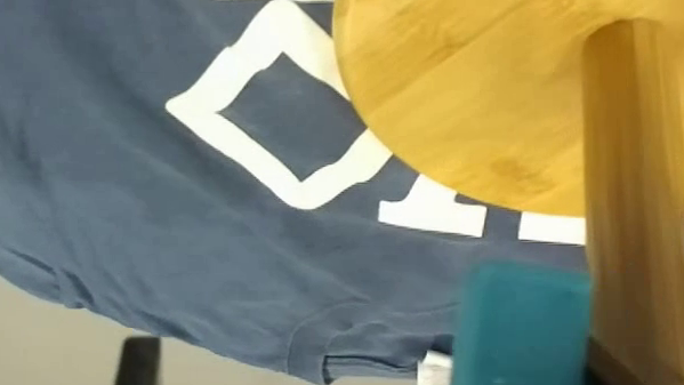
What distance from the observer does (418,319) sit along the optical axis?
1.244 ft

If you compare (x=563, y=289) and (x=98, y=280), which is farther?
(x=98, y=280)

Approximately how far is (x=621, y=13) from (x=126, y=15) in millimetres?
147

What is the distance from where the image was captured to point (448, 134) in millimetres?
280

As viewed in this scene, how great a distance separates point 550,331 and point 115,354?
39.2 centimetres

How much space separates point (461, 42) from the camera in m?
0.252

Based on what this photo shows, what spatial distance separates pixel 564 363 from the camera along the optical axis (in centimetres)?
15.7

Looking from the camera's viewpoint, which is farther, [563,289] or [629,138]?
[629,138]

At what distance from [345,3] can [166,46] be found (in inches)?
2.72

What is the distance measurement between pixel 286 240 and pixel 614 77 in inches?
6.43

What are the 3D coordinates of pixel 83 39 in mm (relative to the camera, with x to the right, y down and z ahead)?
(-89, -53, 285)

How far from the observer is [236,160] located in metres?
0.321

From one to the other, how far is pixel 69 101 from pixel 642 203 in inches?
8.08

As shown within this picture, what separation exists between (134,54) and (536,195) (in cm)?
14.4

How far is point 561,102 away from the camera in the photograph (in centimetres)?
26.3

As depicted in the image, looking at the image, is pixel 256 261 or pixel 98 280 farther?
pixel 98 280

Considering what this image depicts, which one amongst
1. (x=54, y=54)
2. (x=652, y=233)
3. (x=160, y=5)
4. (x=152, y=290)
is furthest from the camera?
(x=152, y=290)

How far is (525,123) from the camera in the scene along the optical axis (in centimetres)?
27.2

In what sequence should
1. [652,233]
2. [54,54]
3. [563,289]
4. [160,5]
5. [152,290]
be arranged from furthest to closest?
1. [152,290]
2. [54,54]
3. [160,5]
4. [652,233]
5. [563,289]

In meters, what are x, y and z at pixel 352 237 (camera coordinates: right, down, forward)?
(0.003, 0.018, 0.341)

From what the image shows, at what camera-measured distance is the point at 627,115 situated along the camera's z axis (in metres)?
0.219

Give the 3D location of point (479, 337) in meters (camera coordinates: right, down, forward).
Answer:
(0.025, 0.027, 0.161)

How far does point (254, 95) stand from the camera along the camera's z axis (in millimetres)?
293
